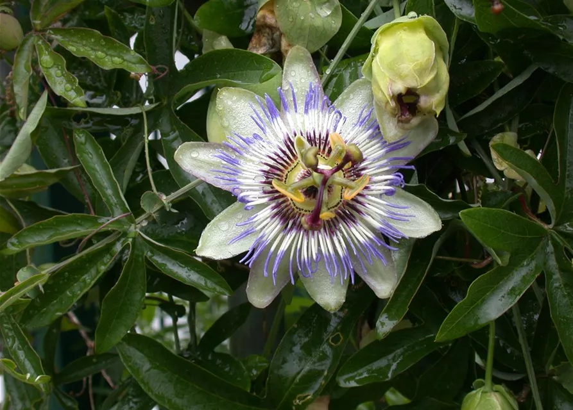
Question: How much is the width of the yellow-green bud located at [408, 73]?
Answer: about 0.024 m

Question: How much is the width of the flower center located at [321, 180]?
Answer: about 0.027 m

Question: How much is the width of the green leaf located at [122, 300]?
Answer: about 0.012 m

Question: How long is the green leaf located at [122, 300] from one end to the other?
Answer: about 0.036 m

